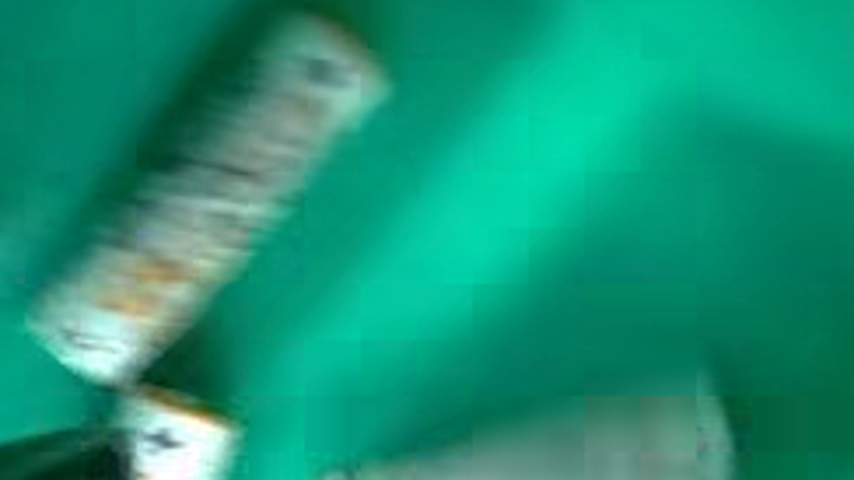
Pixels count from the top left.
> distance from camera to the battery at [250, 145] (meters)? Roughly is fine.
I'd estimate 0.17 meters.
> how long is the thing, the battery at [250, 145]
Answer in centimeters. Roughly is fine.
close to 5 centimeters
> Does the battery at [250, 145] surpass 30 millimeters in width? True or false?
false
